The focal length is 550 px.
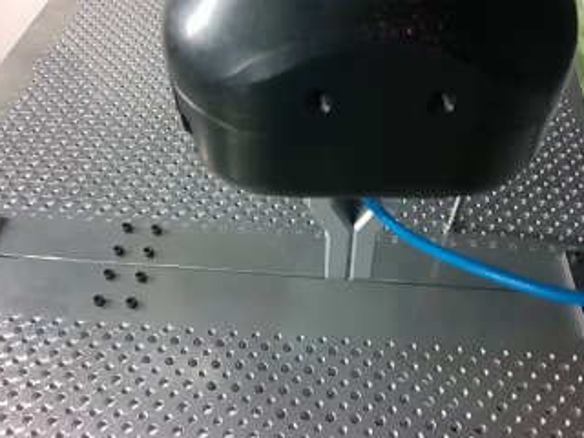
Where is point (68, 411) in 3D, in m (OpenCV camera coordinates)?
(-0.181, 0.156, 0.451)

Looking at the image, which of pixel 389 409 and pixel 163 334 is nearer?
pixel 389 409

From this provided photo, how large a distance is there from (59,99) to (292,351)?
0.472 metres

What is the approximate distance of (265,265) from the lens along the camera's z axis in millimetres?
547

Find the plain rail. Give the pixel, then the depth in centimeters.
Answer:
[192, 274], 54.0 centimeters

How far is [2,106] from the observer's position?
2.357 ft

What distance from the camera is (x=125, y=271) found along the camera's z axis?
0.543 meters

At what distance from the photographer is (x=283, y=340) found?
490 mm

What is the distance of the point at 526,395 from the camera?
1.484ft

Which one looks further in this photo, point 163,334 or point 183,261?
point 183,261

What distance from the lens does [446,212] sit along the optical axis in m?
0.593

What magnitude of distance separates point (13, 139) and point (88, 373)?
342 mm

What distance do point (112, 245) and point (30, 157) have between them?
178 millimetres

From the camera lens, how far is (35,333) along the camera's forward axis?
0.498 m

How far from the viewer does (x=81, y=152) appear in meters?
0.660

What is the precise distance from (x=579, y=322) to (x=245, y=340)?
0.305 meters

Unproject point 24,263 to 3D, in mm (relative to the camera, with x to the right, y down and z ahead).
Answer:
(-260, 44, 550)

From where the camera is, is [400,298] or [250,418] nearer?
[250,418]
